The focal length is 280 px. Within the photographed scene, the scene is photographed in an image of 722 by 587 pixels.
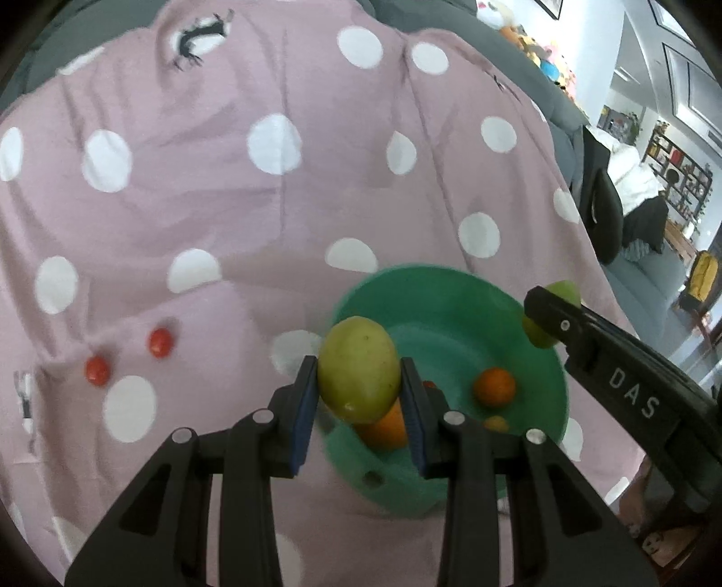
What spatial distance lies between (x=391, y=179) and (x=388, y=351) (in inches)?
13.51

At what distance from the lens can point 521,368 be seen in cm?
23.1

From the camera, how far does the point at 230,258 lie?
0.311 metres

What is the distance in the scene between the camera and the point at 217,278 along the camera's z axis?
11.89 inches

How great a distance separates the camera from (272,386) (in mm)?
203

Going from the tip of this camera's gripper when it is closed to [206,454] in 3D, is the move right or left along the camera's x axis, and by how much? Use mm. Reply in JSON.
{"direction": "left", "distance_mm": 46}

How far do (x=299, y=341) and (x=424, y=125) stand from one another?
0.368 m

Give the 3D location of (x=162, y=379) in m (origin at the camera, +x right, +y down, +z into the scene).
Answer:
(-0.190, 0.080, 0.206)

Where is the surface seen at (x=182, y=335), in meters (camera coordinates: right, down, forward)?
(-0.182, 0.041, 0.237)

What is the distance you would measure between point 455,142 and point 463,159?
0.031 m

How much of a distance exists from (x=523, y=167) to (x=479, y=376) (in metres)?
0.353

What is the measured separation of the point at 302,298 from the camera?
27.3 cm

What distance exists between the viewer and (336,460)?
12.8cm

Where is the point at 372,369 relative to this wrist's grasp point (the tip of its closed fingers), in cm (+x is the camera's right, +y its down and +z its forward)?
(0.4, -0.7, -3.0)

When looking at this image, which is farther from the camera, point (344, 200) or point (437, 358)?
point (344, 200)

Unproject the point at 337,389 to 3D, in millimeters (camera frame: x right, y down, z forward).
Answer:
(-9, 35, 99)

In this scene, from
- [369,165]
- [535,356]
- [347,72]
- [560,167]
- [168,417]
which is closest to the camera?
[168,417]

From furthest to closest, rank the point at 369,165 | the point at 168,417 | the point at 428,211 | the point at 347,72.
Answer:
the point at 428,211 > the point at 369,165 > the point at 347,72 > the point at 168,417

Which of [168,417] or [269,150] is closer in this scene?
[168,417]

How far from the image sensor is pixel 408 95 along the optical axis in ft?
1.140

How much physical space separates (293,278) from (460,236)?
0.248m

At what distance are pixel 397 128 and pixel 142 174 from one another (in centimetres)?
35.0

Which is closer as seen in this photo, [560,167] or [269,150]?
[269,150]

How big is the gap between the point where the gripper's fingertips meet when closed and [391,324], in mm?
142

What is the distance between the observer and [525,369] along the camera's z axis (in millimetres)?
225

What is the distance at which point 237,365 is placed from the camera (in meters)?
0.224

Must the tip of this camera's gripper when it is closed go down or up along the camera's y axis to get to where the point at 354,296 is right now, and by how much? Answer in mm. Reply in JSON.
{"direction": "up", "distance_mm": 34}
